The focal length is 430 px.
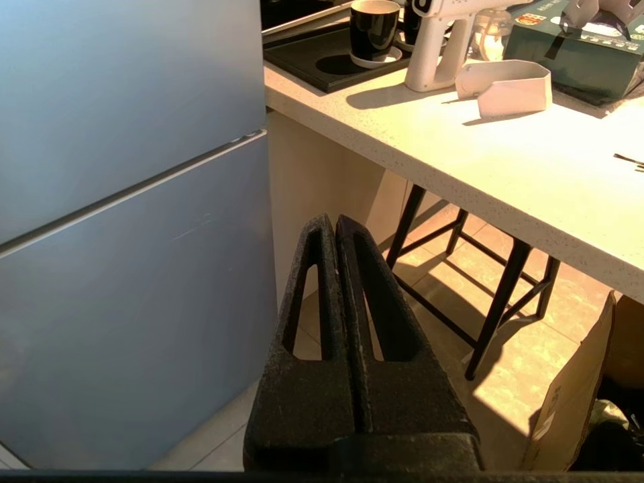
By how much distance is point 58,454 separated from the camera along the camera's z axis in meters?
0.811

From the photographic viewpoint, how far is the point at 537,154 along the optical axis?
65.3 centimetres

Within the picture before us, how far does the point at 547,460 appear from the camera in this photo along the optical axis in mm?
972

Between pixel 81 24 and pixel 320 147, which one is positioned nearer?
pixel 81 24

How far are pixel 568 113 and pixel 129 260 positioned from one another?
0.794 metres

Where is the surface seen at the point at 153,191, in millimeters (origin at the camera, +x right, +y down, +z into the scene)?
(-279, -83, 694)

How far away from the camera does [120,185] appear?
643 millimetres

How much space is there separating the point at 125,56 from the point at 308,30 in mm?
582

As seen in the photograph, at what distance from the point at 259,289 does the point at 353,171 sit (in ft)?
1.535

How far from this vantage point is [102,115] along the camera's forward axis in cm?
56.6

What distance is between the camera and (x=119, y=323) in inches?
30.17

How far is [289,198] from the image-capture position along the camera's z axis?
111.3cm

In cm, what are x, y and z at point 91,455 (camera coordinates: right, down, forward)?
(-50.0, 46.4, 88.8)

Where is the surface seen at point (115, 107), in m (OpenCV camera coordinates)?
(-0.287, -0.186, 0.575)

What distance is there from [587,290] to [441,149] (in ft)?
4.379

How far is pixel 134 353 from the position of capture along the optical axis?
83.5cm

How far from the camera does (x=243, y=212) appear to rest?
889mm

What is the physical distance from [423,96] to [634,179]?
0.351 meters

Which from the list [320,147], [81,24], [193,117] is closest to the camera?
[81,24]

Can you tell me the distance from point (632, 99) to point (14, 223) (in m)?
1.029

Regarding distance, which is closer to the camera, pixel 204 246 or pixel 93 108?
pixel 93 108

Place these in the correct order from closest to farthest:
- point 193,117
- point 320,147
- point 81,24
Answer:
point 81,24, point 193,117, point 320,147

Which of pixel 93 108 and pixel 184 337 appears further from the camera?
pixel 184 337
